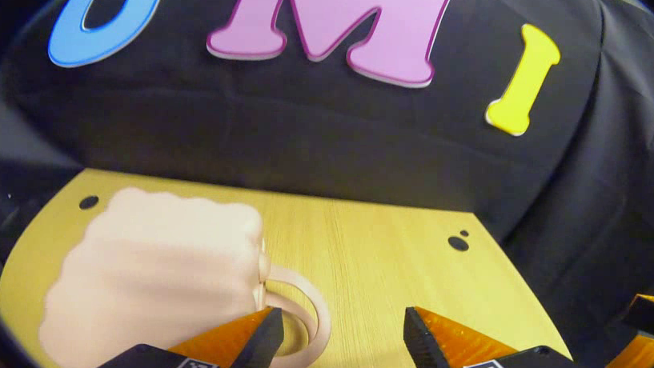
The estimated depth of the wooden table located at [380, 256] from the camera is 46.5 centimeters.
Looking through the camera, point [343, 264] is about 43.7 centimeters away.
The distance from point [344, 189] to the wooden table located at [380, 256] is 16.6 centimeters.
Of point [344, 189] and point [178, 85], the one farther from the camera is point [344, 189].
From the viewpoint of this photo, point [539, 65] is 31.9 centimeters away.
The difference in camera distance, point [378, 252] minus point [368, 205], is -11.3 centimeters.
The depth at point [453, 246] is 51.8 centimeters.
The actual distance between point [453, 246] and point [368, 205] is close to 22.4 centimeters.
